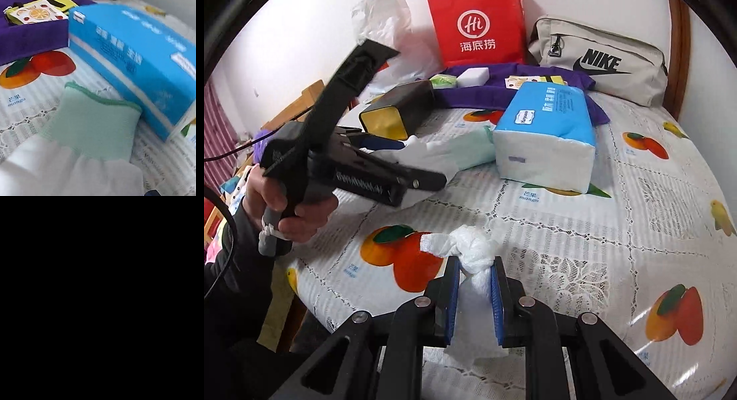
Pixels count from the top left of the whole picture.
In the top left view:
Is the white glove at (58, 188) nearer to the camera than pixel (194, 58), or the other way round?
the white glove at (58, 188)
Between the purple fabric organiser at (11, 43) and the fruit-print tablecloth at (17, 118), what's closest to the camera?
the fruit-print tablecloth
Which is more close to camera, pixel (53, 129) or pixel (22, 190)?
pixel (22, 190)
How far away does pixel (102, 126) sit from the point where this was shot?
5.5 inches
Guess how far pixel (138, 174) is from the lens.
4.4 inches
What is the distance between the camera and pixel (119, 120)?
5.6 inches
